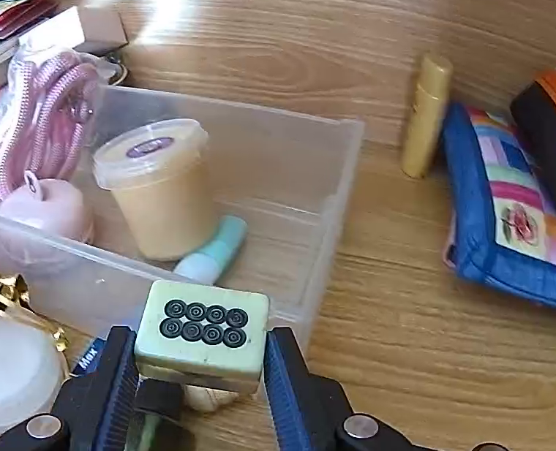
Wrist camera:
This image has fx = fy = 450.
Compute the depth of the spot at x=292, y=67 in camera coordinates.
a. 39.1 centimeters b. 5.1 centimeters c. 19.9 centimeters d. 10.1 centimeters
a. 39.1 centimeters
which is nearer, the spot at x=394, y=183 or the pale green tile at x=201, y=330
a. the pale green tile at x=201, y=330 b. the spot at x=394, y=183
a. the pale green tile at x=201, y=330
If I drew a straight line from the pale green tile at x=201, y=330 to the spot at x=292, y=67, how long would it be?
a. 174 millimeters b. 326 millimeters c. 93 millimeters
b. 326 millimeters
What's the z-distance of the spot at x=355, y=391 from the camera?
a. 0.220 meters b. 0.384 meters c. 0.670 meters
a. 0.220 meters
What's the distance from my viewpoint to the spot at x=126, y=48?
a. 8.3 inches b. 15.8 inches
b. 15.8 inches
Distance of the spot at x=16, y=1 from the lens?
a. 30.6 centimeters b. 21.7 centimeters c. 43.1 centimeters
a. 30.6 centimeters
